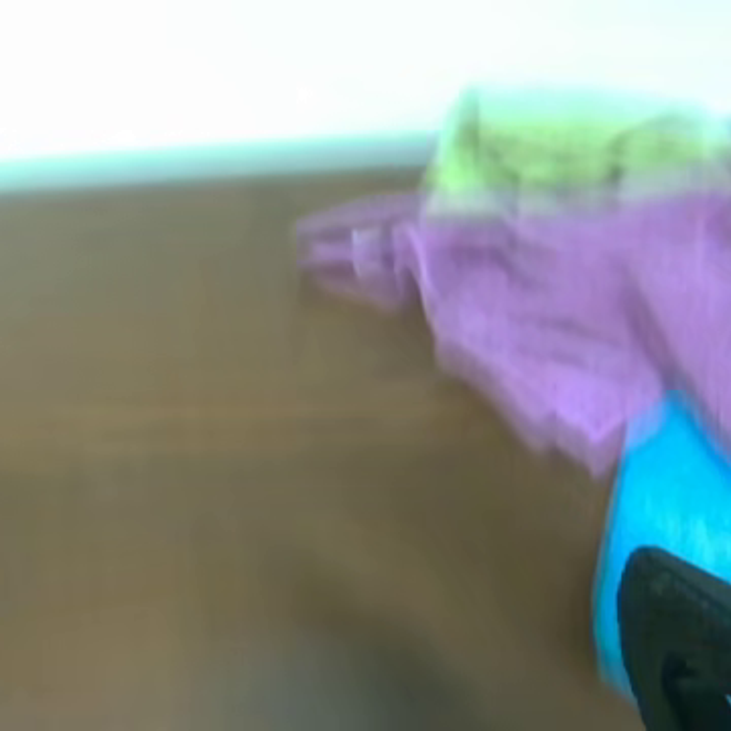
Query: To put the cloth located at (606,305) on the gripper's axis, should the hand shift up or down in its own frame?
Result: The gripper should go down.
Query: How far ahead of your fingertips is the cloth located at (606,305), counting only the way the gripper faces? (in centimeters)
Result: Around 29.8 centimeters to go.
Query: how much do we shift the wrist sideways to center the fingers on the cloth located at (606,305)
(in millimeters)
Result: Maybe 185 millimeters right.
